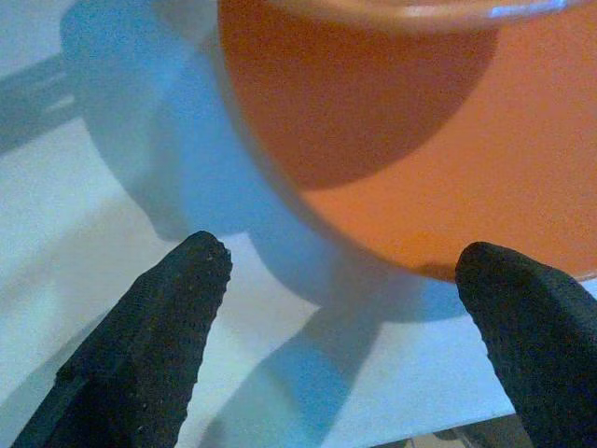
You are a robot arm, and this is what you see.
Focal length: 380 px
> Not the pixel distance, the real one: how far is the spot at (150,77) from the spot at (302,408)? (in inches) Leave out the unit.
6.0
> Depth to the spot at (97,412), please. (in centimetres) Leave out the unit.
5.7
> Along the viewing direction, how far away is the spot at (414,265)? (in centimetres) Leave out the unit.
11.0
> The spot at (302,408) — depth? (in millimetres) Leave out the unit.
130
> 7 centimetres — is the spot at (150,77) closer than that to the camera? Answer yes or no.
no
